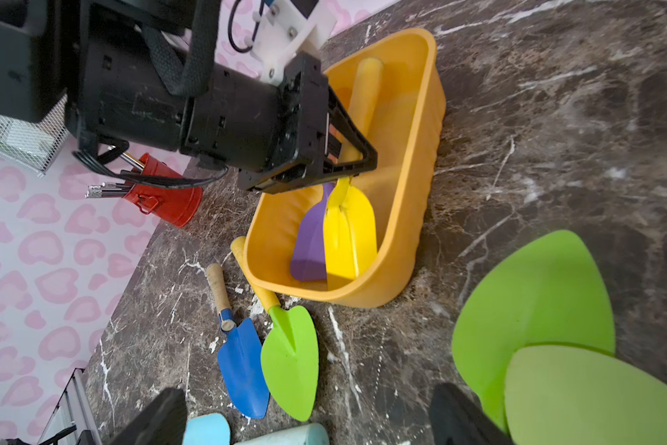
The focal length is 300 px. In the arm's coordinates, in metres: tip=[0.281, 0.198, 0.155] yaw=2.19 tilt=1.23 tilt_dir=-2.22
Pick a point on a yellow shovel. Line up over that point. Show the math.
Yellow shovel: pixel (348, 220)
Spot straight below the gripper: (454, 443)
Gap right in the picture ≈ -0.025 m
Gap up in the picture ≈ 0.143 m
Picture right, in the arm's axes = (cos(yaw), sin(yaw)) = (cos(2.19), sin(2.19)) = (-0.580, 0.814)
Picture up, in the arm's axes = (-sin(yaw), cos(yaw)) = (-0.814, -0.580)
Move = gap right × picture right + gap up × picture up = -0.025 × (-0.580, 0.814) + 0.143 × (-0.814, -0.580) = (-0.102, -0.103) m
Goal = tip + move = (0.281, 0.198) + (-0.102, -0.103) = (0.179, 0.095) m
Distance to move = √((-0.102)² + (-0.103)²) = 0.145 m
Lined up already (within 0.02 m)? 0.145 ≥ 0.02, so no
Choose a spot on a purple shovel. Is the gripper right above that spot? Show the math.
Purple shovel: pixel (307, 261)
Spot straight below the gripper: (454, 443)
Gap right in the picture ≈ -0.096 m
Gap up in the picture ≈ 0.150 m
Picture right, in the arm's axes = (cos(yaw), sin(yaw)) = (cos(2.19), sin(2.19)) = (-0.580, 0.814)
Picture up, in the arm's axes = (-sin(yaw), cos(yaw)) = (-0.814, -0.580)
Move = gap right × picture right + gap up × picture up = -0.096 × (-0.580, 0.814) + 0.150 × (-0.814, -0.580) = (-0.066, -0.165) m
Goal = tip + move = (0.281, 0.198) + (-0.066, -0.165) = (0.215, 0.033) m
Distance to move = √((-0.066)² + (-0.165)²) = 0.178 m
Lined up (within 0.02 m)? 0.178 ≥ 0.02, so no
